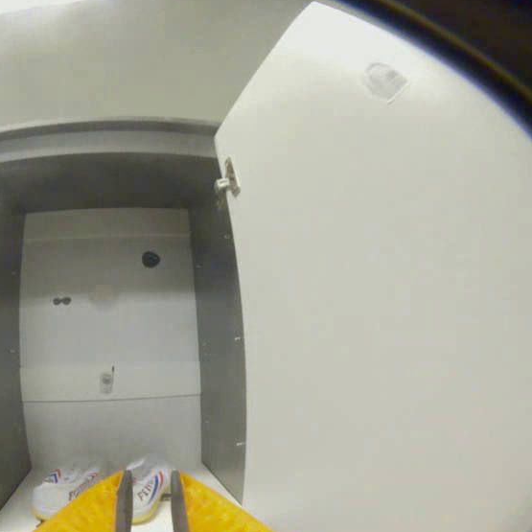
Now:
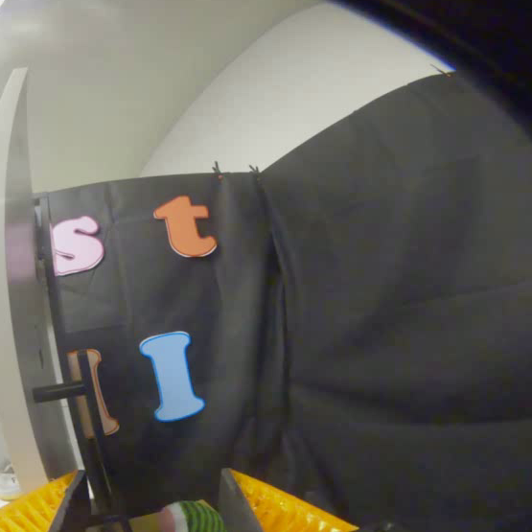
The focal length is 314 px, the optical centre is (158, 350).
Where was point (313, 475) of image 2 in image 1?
hidden
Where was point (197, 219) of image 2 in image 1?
hidden
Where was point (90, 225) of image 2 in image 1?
hidden
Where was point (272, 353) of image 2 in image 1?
hidden
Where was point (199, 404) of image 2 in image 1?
hidden
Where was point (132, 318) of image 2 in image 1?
hidden
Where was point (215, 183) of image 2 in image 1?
hidden
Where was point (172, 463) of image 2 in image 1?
hidden
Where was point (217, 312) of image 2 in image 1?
hidden
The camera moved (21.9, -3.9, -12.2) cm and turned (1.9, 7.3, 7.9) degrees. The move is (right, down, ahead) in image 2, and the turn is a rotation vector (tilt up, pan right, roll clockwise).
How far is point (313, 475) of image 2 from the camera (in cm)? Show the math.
In image 1: hidden, so can't triangulate
Depth by eye: about 81.4 cm
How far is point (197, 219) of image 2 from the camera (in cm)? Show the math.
In image 1: hidden, so can't triangulate
Depth by eye: about 98.6 cm
